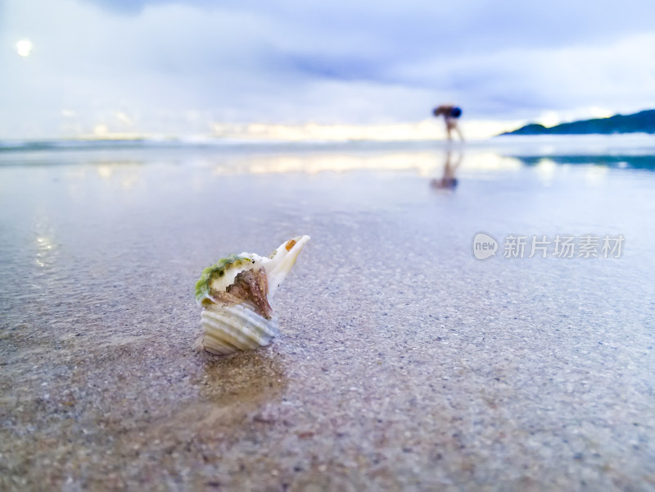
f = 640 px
Give the depth of the seashell relative to the camera. I need it in cm. Just the number.
Answer:
21.9
What's the depth of the surface at x=306, y=398 in this frame (cm)? Just the number.
Answer:
20.0
Determine whether the surface at x=273, y=378 is positioned at a distance of less than 9.5 centimetres from the camera.
Answer:
no
